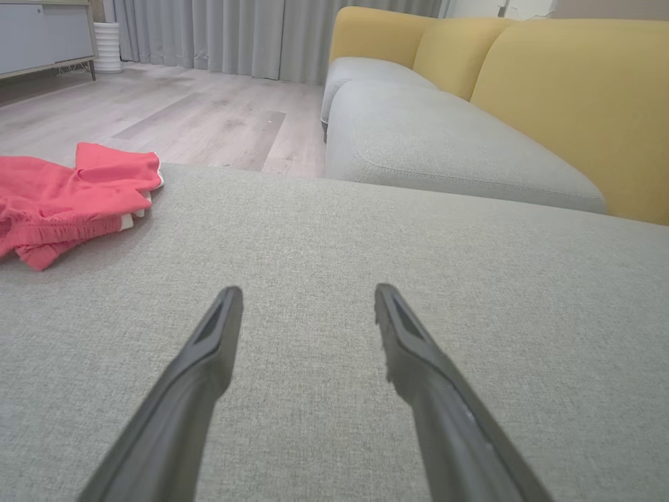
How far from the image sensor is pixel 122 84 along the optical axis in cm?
246.7

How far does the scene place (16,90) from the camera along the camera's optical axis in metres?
1.983

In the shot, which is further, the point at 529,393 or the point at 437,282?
the point at 437,282

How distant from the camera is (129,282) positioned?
243mm

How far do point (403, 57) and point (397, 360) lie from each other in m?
3.006

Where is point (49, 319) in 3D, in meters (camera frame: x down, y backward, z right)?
(0.045, -0.207, -0.189)

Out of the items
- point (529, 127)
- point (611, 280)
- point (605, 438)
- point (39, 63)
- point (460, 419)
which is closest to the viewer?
point (460, 419)

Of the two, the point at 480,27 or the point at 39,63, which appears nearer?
the point at 480,27

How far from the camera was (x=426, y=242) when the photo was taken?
1.123ft

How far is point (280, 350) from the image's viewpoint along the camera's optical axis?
21.4cm

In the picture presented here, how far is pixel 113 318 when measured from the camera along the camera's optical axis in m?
0.214

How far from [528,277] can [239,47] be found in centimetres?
380.7

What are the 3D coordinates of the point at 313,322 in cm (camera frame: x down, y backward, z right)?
(5.0, -23.6, -1.4)

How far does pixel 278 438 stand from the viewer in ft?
0.568

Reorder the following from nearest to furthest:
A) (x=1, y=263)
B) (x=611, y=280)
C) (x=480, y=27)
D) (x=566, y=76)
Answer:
(x=1, y=263) → (x=611, y=280) → (x=566, y=76) → (x=480, y=27)

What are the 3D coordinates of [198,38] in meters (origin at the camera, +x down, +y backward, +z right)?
(-2.080, -3.281, -1.329)

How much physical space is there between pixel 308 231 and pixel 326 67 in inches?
143.02

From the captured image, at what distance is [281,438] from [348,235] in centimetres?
20.2

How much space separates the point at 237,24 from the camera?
10.635 ft

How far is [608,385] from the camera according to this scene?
23.1 cm

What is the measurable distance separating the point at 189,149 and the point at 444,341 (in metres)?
1.557

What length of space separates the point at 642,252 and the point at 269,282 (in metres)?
0.427
